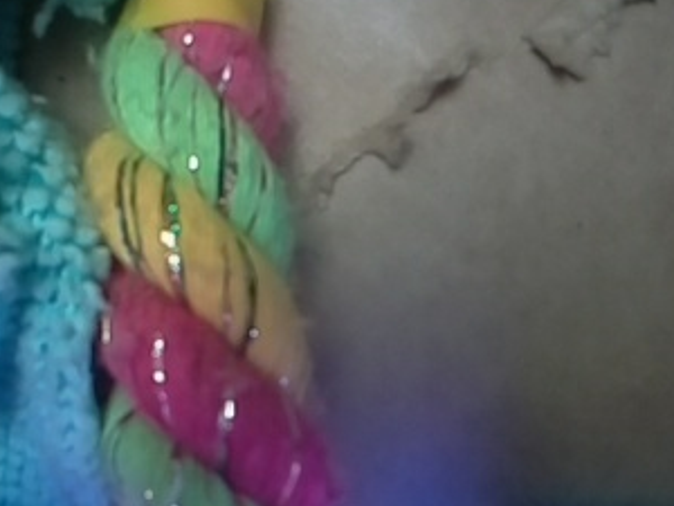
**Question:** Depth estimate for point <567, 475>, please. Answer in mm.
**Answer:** 75

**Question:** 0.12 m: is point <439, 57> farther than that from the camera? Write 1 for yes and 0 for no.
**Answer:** 0

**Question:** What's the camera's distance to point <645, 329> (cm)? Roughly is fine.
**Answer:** 8

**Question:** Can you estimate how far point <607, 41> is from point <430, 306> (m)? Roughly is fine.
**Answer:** 0.03

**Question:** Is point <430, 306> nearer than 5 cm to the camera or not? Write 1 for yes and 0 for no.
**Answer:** 0

